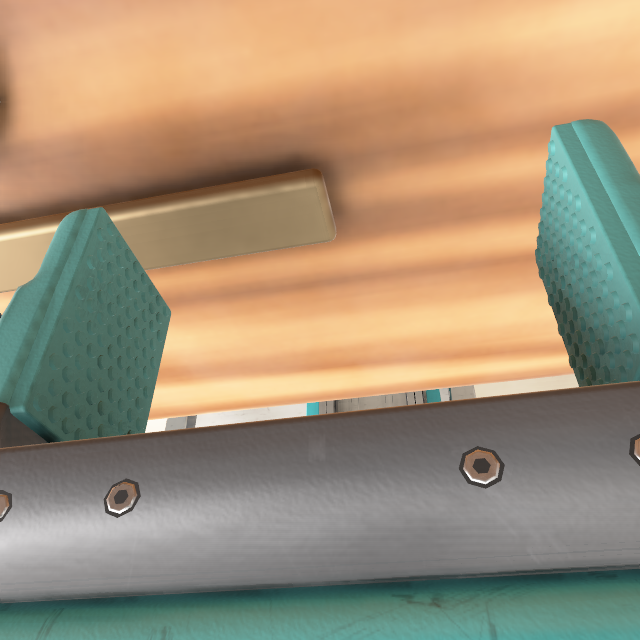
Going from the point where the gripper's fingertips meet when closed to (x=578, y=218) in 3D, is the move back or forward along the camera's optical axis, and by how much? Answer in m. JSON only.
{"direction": "back", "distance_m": 0.031}

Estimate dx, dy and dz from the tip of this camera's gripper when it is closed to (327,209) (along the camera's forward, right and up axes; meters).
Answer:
(0.051, 0.000, 0.016)

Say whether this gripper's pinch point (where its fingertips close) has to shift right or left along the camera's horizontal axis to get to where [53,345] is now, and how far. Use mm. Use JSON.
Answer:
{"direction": "left", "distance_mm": 50}

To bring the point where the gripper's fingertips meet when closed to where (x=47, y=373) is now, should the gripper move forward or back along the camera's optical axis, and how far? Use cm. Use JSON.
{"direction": "back", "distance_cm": 3.2}

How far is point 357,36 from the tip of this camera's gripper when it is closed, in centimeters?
6.1

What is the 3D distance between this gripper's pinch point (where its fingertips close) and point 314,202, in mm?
51

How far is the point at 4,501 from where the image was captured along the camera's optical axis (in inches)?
2.80

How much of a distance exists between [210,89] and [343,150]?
45mm

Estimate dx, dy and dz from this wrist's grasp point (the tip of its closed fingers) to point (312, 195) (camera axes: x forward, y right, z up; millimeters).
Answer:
(45, -5, 19)

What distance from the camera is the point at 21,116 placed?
169 millimetres

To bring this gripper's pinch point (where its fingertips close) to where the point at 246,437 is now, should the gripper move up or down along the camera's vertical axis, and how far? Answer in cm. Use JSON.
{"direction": "down", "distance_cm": 3.5}

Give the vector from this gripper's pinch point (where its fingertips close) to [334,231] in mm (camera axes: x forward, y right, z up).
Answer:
(59, 3, 10)

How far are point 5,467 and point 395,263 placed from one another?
0.166 metres

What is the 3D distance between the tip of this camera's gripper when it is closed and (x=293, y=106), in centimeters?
5.8

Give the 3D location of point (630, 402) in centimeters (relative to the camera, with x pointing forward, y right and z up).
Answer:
(6.2, 3.5, -0.9)

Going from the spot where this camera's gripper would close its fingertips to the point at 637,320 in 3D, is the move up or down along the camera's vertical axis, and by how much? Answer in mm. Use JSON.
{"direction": "down", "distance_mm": 20}

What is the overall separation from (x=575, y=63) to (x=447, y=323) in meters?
0.118

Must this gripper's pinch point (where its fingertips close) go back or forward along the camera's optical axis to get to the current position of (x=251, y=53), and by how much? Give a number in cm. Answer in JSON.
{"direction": "forward", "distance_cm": 2.5}

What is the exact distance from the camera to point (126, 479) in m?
0.070

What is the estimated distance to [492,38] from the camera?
0.495 feet
